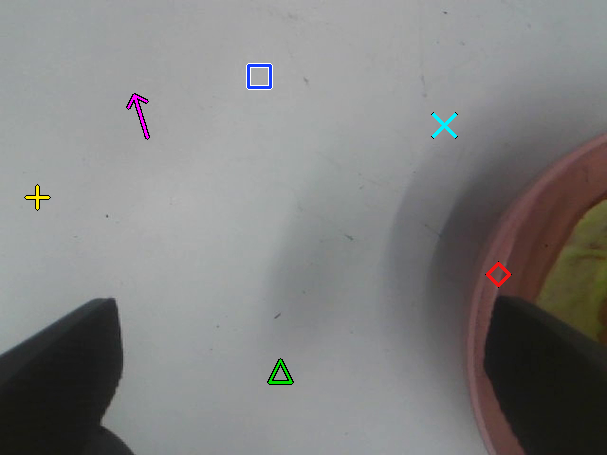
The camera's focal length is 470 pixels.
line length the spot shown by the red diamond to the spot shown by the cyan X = 7.7cm
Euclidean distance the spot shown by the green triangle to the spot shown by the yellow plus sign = 15.2cm
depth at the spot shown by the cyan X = 23.8cm
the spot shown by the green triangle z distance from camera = 24.4cm
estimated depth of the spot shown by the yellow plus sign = 24.4cm
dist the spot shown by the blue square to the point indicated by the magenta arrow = 6.4cm
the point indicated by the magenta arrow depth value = 24.1cm
